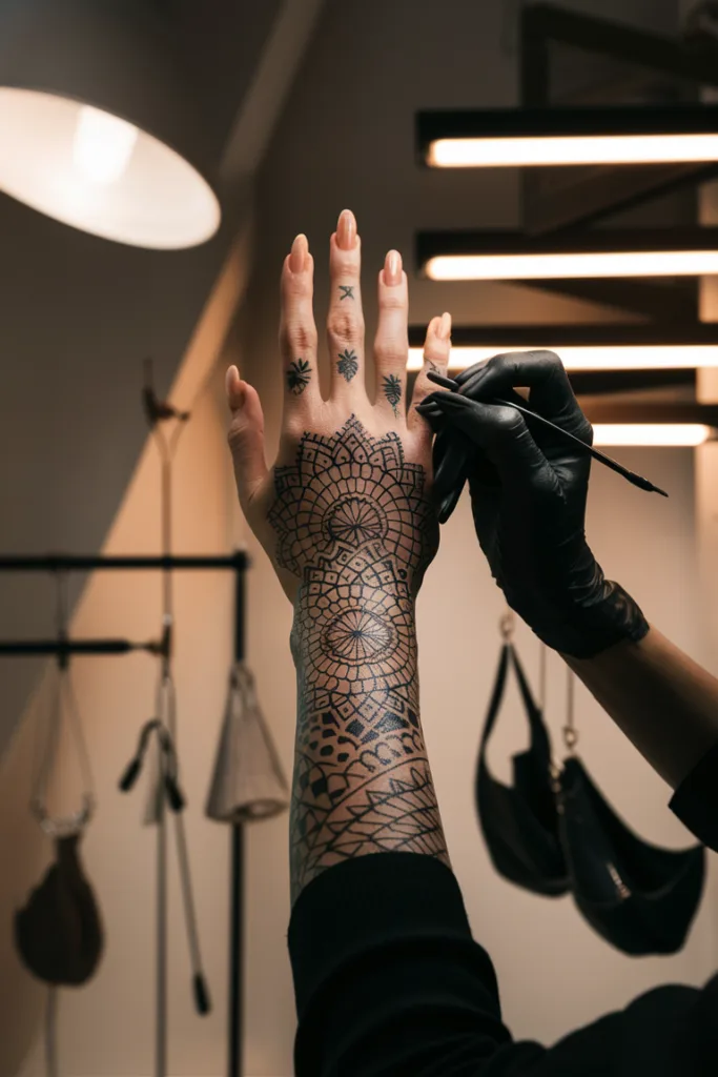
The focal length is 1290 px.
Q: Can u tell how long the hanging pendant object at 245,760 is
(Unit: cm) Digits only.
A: 14.4
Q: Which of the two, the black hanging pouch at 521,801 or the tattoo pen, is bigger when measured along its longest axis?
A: black hanging pouch
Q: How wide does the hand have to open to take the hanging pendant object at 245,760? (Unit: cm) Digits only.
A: 5.8
